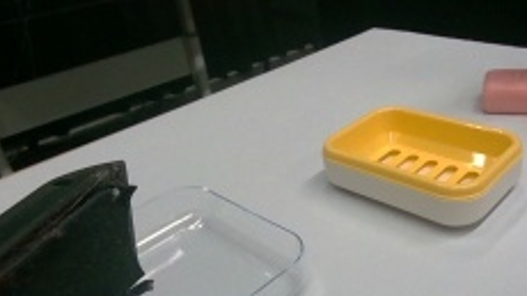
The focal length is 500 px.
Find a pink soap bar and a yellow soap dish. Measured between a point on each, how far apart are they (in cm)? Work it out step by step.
Pink soap bar: at (523, 90), depth ≈ 45.6 cm
Yellow soap dish: at (434, 164), depth ≈ 38.7 cm
Gap across the image ≈ 11.8 cm
Depth gap = 45.6 − 38.7 = 6.9 cm
Distance = √(gap across the image² + depth gap²) = √(11.8² + 6.9²) = 13.7 cm
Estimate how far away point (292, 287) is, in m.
0.28
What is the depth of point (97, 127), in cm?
226.0
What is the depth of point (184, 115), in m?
0.55
